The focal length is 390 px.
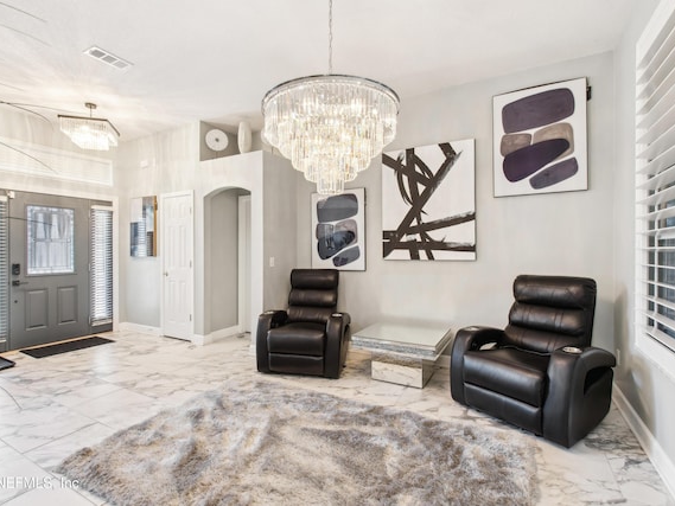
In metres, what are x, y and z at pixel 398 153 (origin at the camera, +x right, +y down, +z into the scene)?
(0.67, -1.11, 4.32)

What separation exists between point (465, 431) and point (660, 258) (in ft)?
5.70

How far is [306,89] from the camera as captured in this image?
2413 millimetres

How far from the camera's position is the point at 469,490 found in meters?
2.09

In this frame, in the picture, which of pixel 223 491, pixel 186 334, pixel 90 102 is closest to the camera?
pixel 223 491

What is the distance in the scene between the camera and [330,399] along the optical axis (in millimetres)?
3189

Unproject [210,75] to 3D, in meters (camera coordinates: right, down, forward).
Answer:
(-1.25, -1.76, 3.77)

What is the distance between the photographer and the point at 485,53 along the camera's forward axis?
3.43 meters

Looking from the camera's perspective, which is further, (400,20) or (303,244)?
(303,244)

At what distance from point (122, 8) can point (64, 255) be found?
3600 mm

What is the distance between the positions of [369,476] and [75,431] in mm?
2064

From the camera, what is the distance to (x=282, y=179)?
4808mm

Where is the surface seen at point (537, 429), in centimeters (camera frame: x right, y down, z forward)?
(133, 117, 260)

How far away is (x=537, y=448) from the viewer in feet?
8.29

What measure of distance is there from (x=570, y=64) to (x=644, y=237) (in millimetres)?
1844

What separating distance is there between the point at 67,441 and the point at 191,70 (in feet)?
10.6

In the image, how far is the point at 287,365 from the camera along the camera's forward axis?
3762mm

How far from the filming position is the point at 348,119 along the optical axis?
2.49 meters

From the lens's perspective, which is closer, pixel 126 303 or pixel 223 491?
pixel 223 491

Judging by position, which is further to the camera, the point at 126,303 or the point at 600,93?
the point at 126,303

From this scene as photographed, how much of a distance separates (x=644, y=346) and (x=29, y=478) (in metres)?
3.87

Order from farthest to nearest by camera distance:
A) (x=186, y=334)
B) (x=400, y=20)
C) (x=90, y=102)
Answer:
(x=186, y=334) → (x=90, y=102) → (x=400, y=20)

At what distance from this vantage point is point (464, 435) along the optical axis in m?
2.63
